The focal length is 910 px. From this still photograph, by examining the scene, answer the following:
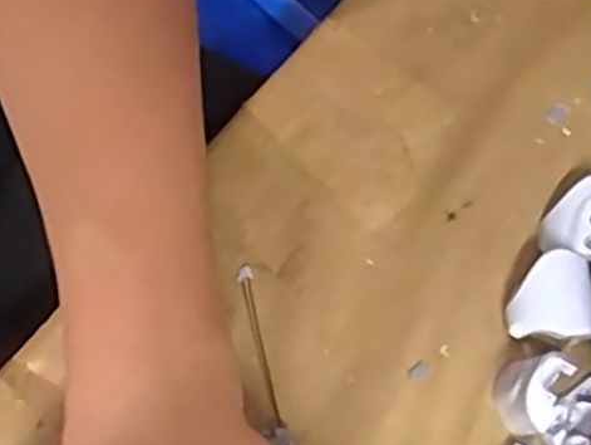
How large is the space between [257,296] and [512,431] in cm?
10.4

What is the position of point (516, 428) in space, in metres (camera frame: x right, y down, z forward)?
(0.079, 0.073, 0.322)

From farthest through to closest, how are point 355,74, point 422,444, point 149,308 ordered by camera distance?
point 355,74 > point 422,444 > point 149,308

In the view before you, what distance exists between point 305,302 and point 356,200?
1.76 inches

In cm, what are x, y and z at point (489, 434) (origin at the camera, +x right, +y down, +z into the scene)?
(7.0, 7.6, 32.5)

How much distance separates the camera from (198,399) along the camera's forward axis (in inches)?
9.64

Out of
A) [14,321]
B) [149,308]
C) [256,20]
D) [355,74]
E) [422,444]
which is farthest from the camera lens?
[256,20]

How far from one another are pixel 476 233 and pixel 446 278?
0.022 metres

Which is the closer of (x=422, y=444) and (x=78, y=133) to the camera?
(x=78, y=133)

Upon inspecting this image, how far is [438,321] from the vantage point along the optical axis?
333 millimetres

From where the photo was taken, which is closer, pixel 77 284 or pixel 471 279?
pixel 77 284

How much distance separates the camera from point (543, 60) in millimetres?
370

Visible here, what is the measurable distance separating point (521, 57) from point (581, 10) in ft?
0.109

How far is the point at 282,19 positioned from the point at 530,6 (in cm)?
19.0

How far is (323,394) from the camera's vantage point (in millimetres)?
324

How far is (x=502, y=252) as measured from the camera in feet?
1.132

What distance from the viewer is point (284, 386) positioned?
12.81 inches

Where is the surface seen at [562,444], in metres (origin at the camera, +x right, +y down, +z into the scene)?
(0.093, 0.078, 0.315)

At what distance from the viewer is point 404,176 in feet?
1.155

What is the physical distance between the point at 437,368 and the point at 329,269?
0.176 ft

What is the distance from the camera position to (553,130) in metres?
0.360

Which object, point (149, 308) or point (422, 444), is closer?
point (149, 308)

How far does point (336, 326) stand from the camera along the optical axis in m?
0.331
